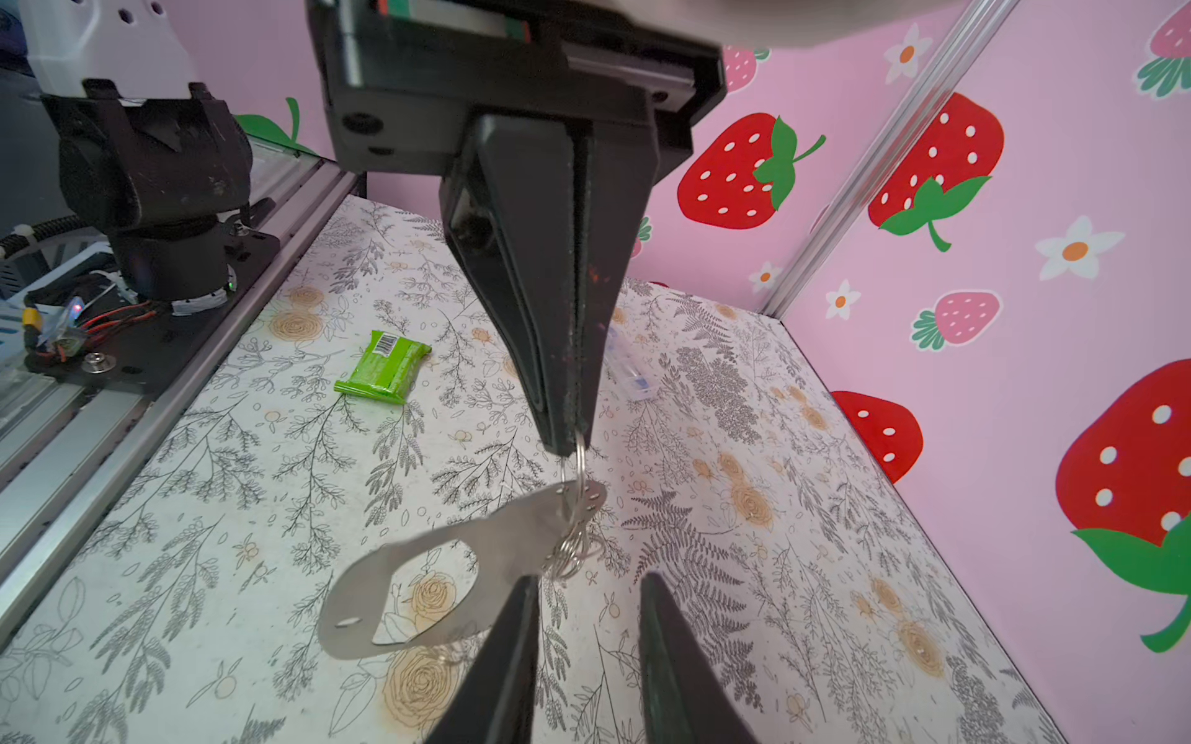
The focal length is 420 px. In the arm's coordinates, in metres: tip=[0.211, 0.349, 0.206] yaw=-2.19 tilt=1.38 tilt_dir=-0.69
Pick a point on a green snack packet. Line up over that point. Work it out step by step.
Green snack packet: at (382, 378)
Where the gripper would land: below the picture
Error right in the picture ≈ -0.107 m
Error up in the picture ≈ 0.221 m
Picture right, in the arm's axes = (cos(yaw), sin(yaw)) = (cos(-2.19), sin(-2.19)) = (-0.580, -0.814)
Picture up, in the arm's axes = (-sin(yaw), cos(yaw)) = (0.814, -0.580)
Move = error right × picture right + error up × picture up = -0.107 × (-0.580, -0.814) + 0.221 × (0.814, -0.580) = (0.242, -0.041) m
New position = tip + move = (0.211, 0.349) + (0.242, -0.041) = (0.453, 0.308) m
Length of the move = √(0.242² + (-0.041)²) = 0.245 m
Lined up to begin with (within 0.02 m)? 0.245 ≥ 0.02, so no
